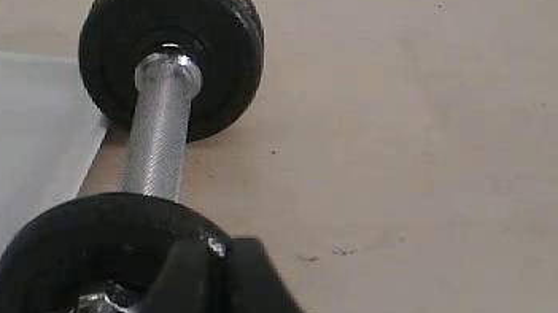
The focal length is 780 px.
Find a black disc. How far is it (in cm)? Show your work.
Position in the image: (169, 0)
Endpoints: (83, 27), (261, 62)
Size in the image = √((261 - 83)² + (62 - 27)²) = 181 px
Real size ≈ 8.9 cm
Depth = focal length × real size / size in the image = 780 × 8.9 / 181 = 38.4 cm
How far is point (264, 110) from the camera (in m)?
0.435
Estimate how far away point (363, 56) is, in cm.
47.7
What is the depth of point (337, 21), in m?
0.512
